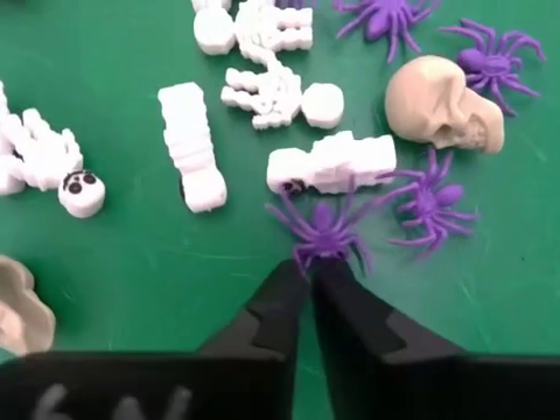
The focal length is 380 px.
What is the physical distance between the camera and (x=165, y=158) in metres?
0.104

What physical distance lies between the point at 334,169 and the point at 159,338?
0.063 meters

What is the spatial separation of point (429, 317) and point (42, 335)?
98 mm

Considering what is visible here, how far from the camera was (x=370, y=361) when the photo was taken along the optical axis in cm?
5.9

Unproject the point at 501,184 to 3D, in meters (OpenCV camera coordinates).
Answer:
(0.061, -0.007, 0.105)

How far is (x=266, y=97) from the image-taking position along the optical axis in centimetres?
9.9

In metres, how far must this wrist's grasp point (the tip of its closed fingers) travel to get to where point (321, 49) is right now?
0.065

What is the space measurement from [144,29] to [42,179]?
0.050m

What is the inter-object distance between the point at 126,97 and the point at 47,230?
42mm

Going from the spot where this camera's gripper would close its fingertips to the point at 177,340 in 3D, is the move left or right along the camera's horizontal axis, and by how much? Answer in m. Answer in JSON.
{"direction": "left", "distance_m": 0.035}

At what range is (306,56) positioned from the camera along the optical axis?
0.109m

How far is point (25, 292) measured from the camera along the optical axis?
9.0 centimetres

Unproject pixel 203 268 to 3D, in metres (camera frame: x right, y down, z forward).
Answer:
(-0.020, 0.016, 0.101)

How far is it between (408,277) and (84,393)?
3.34 inches

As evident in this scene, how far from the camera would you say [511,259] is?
0.103 m

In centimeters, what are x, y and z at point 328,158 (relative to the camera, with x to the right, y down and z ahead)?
(1.2, -1.3, 9.5)

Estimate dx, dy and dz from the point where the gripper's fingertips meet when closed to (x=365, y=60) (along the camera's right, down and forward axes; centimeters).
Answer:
(1.7, -6.2, 0.0)

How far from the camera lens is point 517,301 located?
0.102 meters

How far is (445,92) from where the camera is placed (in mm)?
95

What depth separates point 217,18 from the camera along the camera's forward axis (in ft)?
0.329

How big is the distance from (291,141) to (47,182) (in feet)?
0.214
